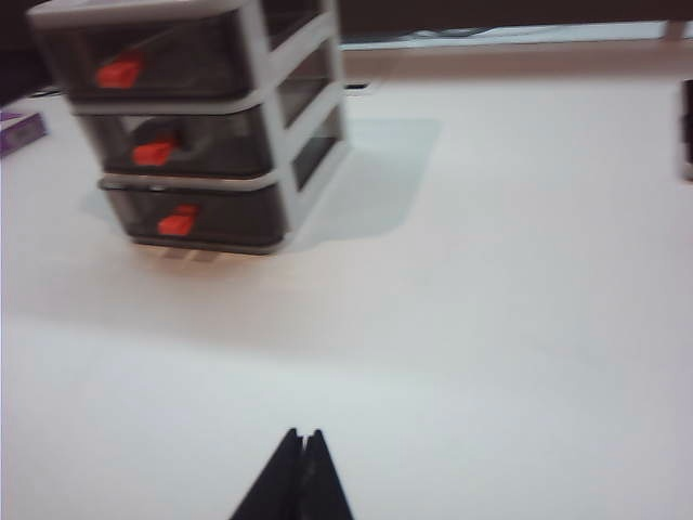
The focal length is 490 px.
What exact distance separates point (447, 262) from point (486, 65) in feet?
1.202

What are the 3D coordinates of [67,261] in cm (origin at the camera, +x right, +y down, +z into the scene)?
(-21.1, 0.2, 36.7)

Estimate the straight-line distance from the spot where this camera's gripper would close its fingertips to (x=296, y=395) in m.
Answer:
0.158

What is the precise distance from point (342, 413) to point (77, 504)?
0.404 ft

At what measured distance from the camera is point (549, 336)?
260mm

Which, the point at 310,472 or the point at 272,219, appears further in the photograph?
the point at 272,219

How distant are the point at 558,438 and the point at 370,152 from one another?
298mm

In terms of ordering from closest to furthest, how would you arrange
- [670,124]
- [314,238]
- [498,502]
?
[498,502] < [314,238] < [670,124]

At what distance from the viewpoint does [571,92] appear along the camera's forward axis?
0.495m

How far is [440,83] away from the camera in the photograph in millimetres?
554

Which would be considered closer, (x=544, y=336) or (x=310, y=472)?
(x=310, y=472)

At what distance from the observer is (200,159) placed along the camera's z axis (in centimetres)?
30.1

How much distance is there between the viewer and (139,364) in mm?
278

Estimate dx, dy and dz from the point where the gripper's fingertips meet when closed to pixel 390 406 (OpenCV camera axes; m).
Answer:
(0.027, 0.034, 0.142)

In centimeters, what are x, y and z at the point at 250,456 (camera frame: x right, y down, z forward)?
(-4.7, 9.1, 22.6)

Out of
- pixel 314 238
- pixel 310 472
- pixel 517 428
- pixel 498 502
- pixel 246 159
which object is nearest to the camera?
pixel 310 472

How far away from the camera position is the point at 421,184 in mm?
392

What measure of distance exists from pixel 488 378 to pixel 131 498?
17.3 cm

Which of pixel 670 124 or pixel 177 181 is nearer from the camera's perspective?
pixel 177 181

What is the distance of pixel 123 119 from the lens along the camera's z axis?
0.976 feet

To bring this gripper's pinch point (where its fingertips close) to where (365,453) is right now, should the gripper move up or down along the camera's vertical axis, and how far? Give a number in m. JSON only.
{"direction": "down", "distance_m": 0.050}

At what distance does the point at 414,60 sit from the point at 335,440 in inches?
20.85

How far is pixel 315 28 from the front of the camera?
0.352 m

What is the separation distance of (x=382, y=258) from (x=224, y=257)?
0.368ft

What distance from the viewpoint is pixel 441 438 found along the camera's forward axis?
223 millimetres

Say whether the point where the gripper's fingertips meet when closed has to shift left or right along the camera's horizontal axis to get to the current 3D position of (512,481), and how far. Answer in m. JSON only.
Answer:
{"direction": "right", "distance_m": 0.075}

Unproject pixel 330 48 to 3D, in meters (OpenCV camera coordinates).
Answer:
(-0.017, -0.160, 0.377)
